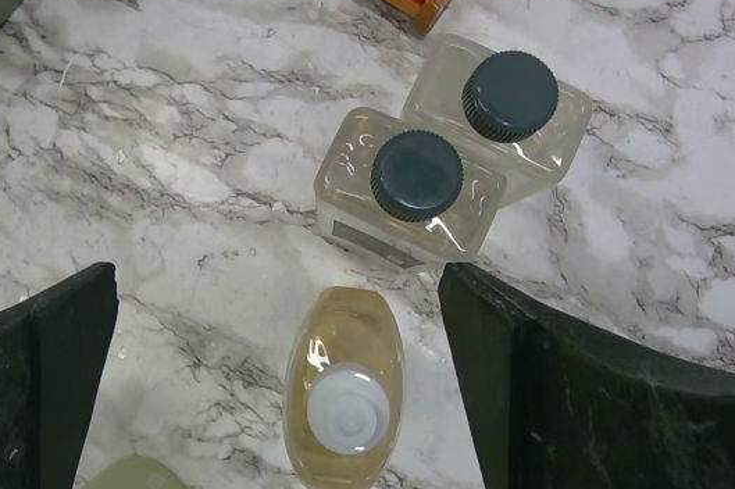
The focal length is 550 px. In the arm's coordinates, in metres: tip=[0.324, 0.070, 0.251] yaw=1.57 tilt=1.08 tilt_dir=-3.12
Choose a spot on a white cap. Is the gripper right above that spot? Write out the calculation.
White cap: at (349, 409)
Spot straight below the gripper: (303, 296)
Gap right in the picture ≈ 0.021 m
Gap up in the picture ≈ -0.044 m
Picture right, in the arm's axes = (cos(yaw), sin(yaw)) = (cos(1.57), sin(1.57)) = (0.001, 1.000)
Picture up, in the arm's axes = (-sin(yaw), cos(yaw)) = (-1.000, 0.001)
Move = gap right · picture right + gap up · picture up = 0.021 · (0.001, 1.000) + (-0.044) · (-1.000, 0.001) = (0.044, 0.021) m
New position = tip + move = (0.324, 0.070) + (0.044, 0.021) = (0.368, 0.091) m
Distance to move = √(0.044² + 0.021²) = 0.049 m
Lined up (within 0.02 m)? 0.049 ≥ 0.02, so no
